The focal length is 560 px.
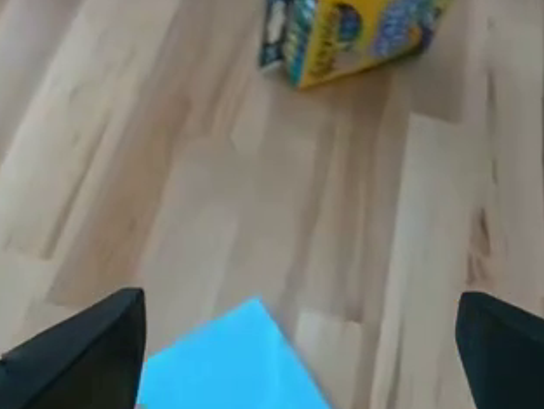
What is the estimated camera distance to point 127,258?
0.952 ft

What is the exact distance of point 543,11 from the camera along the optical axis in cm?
42.1

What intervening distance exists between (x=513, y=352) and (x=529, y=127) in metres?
0.317

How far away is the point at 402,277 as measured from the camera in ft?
1.008

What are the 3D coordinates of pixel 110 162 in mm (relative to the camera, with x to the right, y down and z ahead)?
(-90, -23, 314)

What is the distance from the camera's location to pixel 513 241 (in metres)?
0.327

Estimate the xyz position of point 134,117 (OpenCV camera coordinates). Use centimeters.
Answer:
(-8.0, -5.0, 32.9)

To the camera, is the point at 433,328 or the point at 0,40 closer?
the point at 433,328

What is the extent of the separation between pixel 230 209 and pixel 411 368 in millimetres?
126

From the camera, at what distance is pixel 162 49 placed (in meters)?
0.355

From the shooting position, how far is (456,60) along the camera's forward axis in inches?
15.23

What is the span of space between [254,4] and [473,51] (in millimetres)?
154

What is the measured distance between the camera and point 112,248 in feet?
0.958

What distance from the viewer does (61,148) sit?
313 mm

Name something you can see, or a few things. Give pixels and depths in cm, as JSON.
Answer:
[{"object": "notepad", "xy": [238, 402], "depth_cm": 26.3}]

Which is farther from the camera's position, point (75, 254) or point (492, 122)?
point (492, 122)

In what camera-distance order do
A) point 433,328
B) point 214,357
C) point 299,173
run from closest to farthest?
point 214,357, point 433,328, point 299,173

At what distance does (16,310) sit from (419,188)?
230 millimetres
